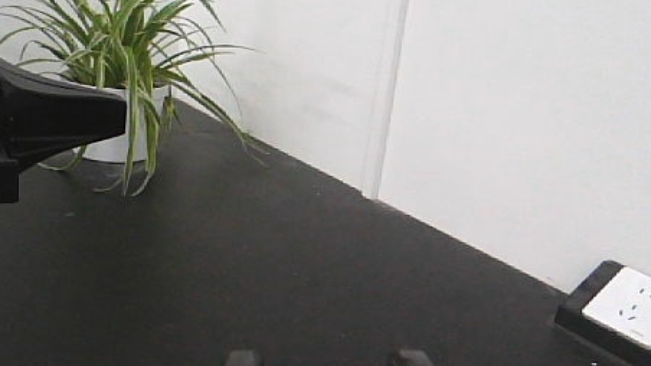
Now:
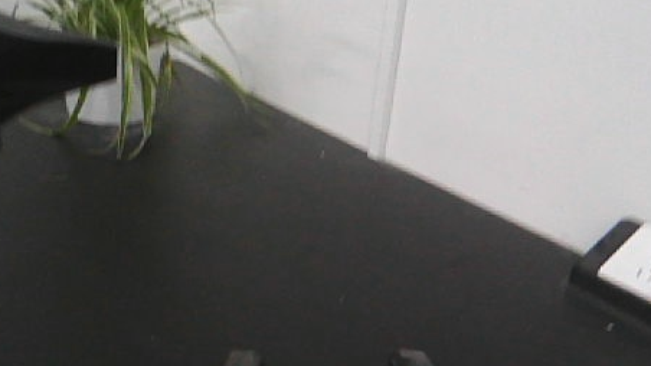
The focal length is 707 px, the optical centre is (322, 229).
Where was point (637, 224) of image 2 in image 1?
[618, 267]
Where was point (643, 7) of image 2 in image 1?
[622, 65]
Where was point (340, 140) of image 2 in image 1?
[335, 180]
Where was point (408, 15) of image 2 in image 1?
[402, 64]
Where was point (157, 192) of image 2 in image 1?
[162, 228]
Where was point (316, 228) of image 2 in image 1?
[314, 265]
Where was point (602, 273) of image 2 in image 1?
[587, 311]
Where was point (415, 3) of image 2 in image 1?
[409, 53]
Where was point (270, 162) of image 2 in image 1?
[268, 200]
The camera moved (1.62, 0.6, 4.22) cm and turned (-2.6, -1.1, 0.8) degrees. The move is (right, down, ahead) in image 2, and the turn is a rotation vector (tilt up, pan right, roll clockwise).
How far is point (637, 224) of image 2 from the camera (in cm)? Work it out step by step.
Match in image 1: (618, 267)
Lens distortion: small
Without the rotation = (618, 267) rotated by (2.6, 1.1, -0.8) degrees = (634, 231)
Disparity in y = 231 - 224 = 7 px, too small to triangulate
Depth by eye ≈ 80.9 cm
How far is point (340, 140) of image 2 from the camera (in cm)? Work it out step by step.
Match in image 1: (335, 180)
Lens distortion: small
Without the rotation = (335, 180) rotated by (2.6, 1.1, -0.8) degrees = (348, 147)
Disparity in x = 348 - 340 = 8 px, too small to triangulate
Depth by eye ≈ 123.6 cm
